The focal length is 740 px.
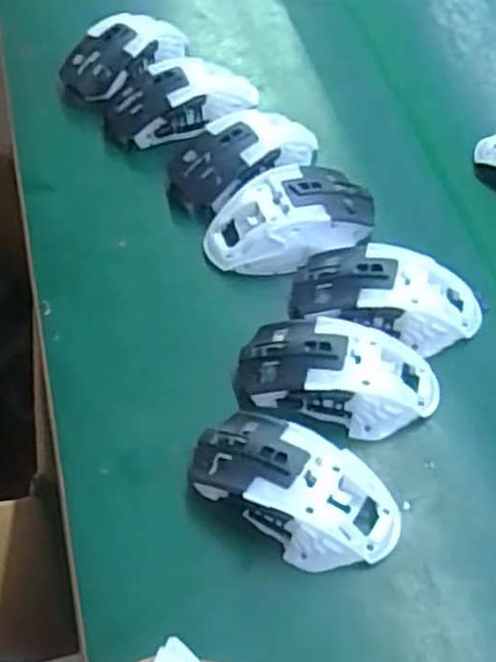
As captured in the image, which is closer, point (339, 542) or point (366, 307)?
point (339, 542)

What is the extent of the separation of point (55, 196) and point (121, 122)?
77 millimetres

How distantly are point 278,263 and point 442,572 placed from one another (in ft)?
0.740

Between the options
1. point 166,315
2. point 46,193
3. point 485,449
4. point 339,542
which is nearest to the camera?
point 339,542

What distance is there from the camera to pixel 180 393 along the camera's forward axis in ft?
1.473

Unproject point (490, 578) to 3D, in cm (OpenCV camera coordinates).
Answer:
(12.9, 13.2, 38.2)

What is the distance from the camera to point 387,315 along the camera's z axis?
45.5 cm

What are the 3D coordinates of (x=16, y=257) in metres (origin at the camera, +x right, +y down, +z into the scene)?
(-0.220, -0.067, 0.715)

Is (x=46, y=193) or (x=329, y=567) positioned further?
(x=46, y=193)

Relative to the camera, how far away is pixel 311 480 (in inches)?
15.01

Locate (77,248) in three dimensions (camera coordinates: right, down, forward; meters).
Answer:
(-0.118, -0.055, 0.524)

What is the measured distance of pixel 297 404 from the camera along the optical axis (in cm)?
43.6

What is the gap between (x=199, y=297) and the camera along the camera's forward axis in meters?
0.500

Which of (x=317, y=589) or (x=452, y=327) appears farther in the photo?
(x=452, y=327)

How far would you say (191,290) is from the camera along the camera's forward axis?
503mm

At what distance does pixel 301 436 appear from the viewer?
397 millimetres

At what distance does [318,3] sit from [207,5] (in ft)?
0.324

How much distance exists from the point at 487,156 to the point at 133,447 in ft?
1.128

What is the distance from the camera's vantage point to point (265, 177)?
51.9 cm

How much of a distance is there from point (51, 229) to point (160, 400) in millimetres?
168

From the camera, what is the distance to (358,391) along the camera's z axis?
0.417 m

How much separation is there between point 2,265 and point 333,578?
0.477 m

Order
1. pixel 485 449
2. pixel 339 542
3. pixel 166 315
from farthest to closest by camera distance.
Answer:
pixel 166 315, pixel 485 449, pixel 339 542
